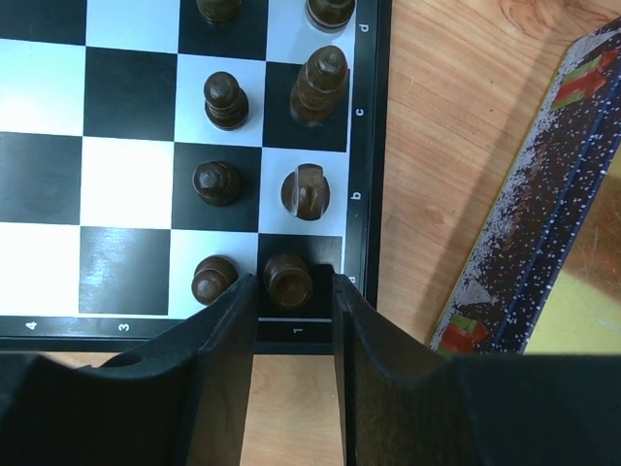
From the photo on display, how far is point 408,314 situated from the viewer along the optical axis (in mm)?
180

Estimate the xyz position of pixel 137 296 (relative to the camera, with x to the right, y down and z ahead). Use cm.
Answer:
(-6.2, 2.3, 15.0)

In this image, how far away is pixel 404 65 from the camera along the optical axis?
17.6cm

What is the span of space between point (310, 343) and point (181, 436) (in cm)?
9.8

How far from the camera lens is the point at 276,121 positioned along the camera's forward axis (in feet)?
0.503

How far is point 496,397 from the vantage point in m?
0.032

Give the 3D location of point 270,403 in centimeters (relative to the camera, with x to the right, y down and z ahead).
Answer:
(-1.7, 7.0, 17.3)

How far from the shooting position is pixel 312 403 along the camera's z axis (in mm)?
176

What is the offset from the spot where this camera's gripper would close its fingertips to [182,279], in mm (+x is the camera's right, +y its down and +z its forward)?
(-41, -2, 3)

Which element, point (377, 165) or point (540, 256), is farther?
point (377, 165)

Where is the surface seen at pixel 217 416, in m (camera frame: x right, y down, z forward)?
(-0.019, 0.037, 0.085)

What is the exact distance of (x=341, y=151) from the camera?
0.514ft

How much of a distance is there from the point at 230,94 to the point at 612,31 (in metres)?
0.146

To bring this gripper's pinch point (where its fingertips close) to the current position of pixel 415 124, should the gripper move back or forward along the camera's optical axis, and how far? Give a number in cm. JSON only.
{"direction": "forward", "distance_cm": 2.8}

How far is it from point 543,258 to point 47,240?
0.169m

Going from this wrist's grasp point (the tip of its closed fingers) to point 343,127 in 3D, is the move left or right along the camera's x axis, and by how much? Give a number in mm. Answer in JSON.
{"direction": "right", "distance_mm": 18}

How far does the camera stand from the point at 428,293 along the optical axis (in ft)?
0.591

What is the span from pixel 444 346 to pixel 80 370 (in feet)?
0.492

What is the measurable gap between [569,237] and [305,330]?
0.094 m

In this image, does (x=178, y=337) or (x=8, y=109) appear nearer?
(x=178, y=337)

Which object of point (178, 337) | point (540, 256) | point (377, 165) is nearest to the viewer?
point (178, 337)

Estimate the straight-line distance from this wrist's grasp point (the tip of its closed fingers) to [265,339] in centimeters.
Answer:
2.5

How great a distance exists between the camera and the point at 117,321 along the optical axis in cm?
15.0

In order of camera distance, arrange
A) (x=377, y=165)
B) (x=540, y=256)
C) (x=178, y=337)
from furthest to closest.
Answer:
1. (x=377, y=165)
2. (x=540, y=256)
3. (x=178, y=337)

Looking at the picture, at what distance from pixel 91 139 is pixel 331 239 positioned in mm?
93

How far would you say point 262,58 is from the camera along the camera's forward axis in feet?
0.498
